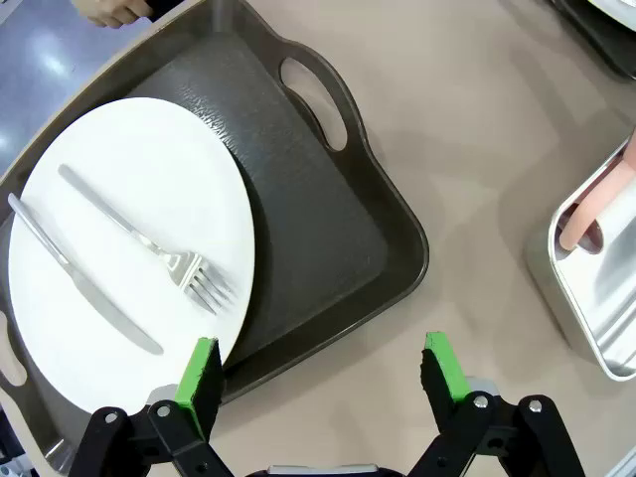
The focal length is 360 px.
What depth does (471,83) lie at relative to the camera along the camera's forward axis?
24.1 centimetres

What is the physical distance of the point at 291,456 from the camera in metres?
0.23

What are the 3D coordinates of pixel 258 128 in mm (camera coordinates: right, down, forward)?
(-42, -85, 254)

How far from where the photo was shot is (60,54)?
1.36m

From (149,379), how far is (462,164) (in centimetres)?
26.9

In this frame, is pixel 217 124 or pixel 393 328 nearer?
pixel 393 328

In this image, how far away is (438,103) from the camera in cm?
24.2

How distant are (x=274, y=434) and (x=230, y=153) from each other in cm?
20.6

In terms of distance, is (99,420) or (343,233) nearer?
(99,420)

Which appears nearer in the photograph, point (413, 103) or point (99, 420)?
point (99, 420)

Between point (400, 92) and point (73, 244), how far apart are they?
0.29 m

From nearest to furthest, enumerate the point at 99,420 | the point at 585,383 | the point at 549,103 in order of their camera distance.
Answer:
the point at 99,420, the point at 585,383, the point at 549,103

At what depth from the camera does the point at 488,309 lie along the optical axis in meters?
0.22

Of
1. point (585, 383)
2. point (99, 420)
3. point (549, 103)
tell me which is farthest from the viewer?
point (549, 103)

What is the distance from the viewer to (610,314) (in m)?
0.21

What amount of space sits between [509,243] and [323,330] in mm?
139

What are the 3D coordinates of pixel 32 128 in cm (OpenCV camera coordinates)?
(-140.1, -56.9, 132.0)

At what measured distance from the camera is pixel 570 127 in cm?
22.7

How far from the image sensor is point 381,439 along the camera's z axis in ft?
0.73

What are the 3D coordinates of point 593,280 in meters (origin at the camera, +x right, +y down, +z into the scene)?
(0.207, 0.027, 0.213)

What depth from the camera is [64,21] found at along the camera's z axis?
1.40 m

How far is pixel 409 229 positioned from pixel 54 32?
2.29 m

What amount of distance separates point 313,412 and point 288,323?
0.07 meters
